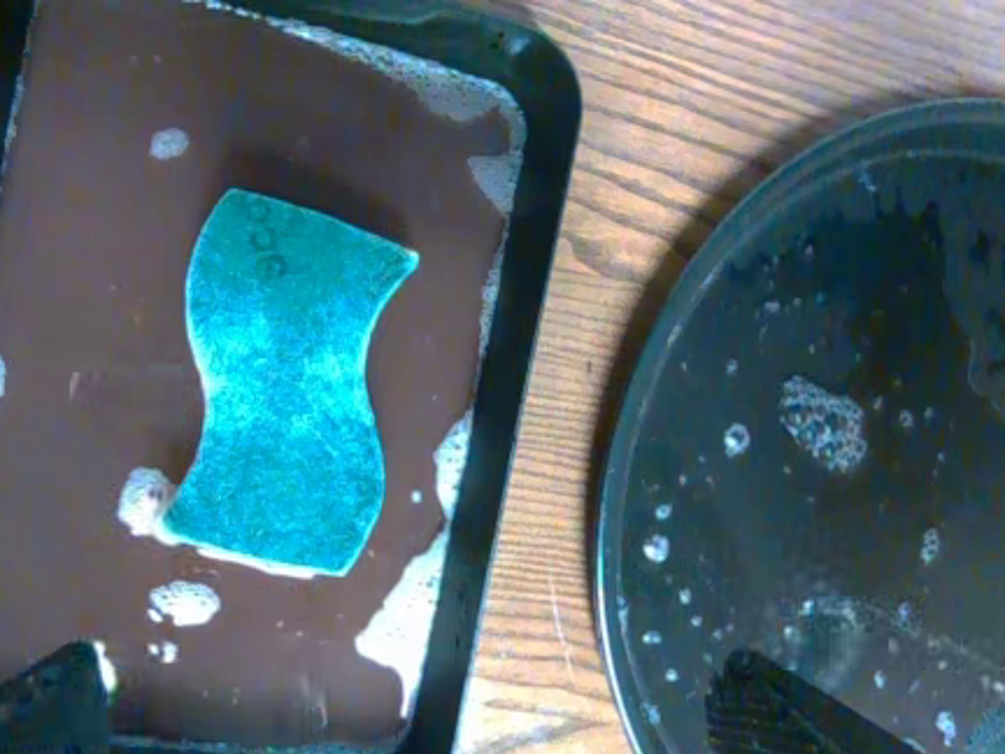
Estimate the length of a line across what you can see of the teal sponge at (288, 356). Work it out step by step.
Actual size ~ 11.7 cm
Opposite edges: (258, 562), (311, 210)
Apparent size = sqrt((311 - 258)**2 + (562 - 210)**2) = 356 px
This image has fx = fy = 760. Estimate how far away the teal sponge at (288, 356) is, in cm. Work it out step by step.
Depth = focal length * actual size / apparent size = 760 * 11.7 / 356 = 25.0 cm
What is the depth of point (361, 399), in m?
0.26
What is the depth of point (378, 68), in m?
0.27
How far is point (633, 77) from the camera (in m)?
0.30
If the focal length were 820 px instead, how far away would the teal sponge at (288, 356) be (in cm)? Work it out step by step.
Depth = focal length * actual size / apparent size = 820 * 11.7 / 356 = 26.9 cm
